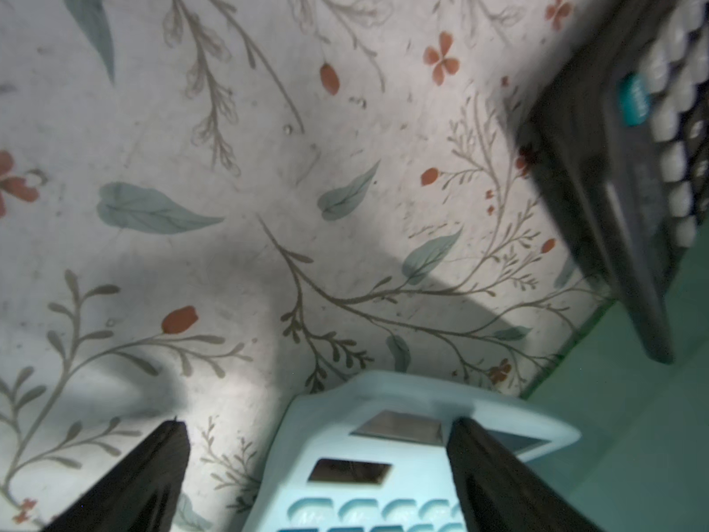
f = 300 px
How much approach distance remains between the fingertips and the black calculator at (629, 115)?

52 millimetres

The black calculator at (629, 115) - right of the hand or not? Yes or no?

Yes

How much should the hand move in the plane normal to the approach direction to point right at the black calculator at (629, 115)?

110 millimetres right; 85 millimetres up

